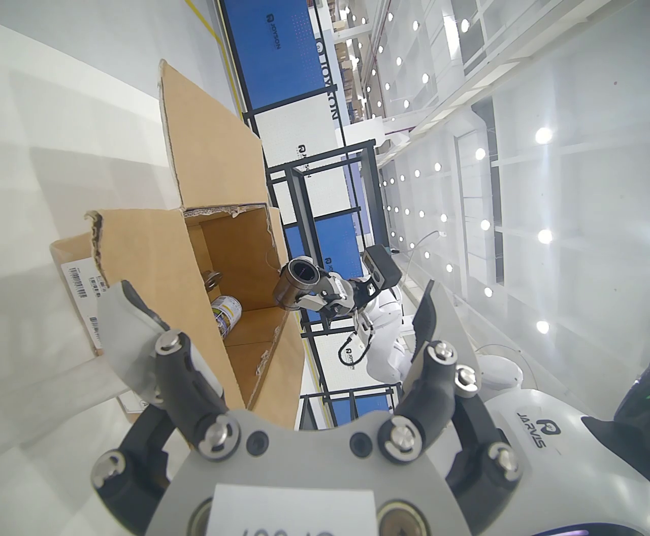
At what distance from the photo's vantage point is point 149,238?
0.576 ft

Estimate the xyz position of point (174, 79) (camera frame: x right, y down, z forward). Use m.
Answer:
(-0.114, -0.162, 0.194)

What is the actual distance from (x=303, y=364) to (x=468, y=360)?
48.6 cm

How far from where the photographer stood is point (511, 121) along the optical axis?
3739mm

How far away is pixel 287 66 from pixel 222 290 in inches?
127.37

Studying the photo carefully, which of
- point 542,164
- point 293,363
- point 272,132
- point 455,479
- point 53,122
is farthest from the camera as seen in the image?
point 542,164

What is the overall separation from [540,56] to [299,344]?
5.35 metres

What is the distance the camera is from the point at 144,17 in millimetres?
1400

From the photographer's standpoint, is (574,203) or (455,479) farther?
(574,203)

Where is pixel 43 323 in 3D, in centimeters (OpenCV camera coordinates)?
(-25.5, 4.8, 21.4)

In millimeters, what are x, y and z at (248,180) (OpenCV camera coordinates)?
(-95, -140, 367)

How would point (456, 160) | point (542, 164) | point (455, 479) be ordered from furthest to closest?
1. point (456, 160)
2. point (542, 164)
3. point (455, 479)

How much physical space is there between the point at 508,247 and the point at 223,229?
5347 mm

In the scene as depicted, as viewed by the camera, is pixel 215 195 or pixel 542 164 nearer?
pixel 215 195

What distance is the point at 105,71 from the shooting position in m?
1.09

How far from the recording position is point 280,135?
9.585 feet

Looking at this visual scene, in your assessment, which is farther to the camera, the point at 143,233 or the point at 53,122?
the point at 53,122

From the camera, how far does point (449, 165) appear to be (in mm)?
4993

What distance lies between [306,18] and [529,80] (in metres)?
3.45

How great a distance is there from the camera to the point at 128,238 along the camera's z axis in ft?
0.52

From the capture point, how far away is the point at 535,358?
4139 millimetres

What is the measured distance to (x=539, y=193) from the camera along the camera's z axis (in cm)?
359.4

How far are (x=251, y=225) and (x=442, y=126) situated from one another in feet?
19.65
